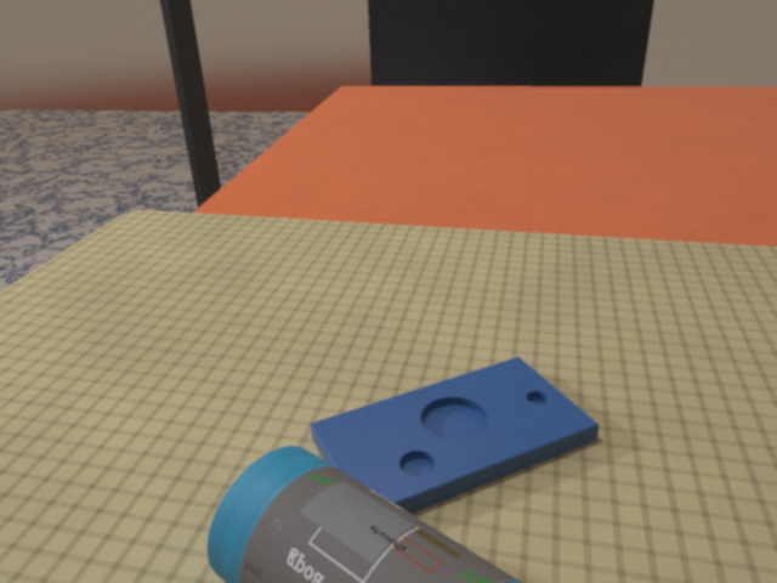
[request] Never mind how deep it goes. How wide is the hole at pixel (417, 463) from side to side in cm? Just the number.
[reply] 1.3
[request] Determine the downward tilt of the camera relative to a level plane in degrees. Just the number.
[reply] 28
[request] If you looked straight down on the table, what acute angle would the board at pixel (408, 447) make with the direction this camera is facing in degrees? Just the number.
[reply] 66
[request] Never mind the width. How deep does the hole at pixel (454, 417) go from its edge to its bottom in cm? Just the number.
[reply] 0.4
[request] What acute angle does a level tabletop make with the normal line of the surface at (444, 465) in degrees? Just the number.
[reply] 90
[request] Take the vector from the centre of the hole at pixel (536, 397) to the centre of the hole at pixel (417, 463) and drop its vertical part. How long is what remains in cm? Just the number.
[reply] 6.4
